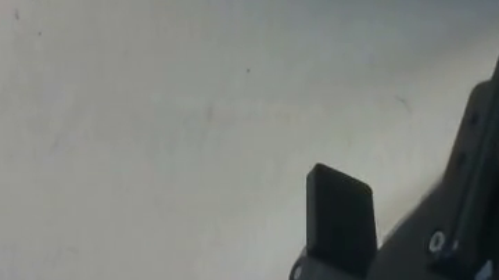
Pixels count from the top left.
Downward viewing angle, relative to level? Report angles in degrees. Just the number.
71

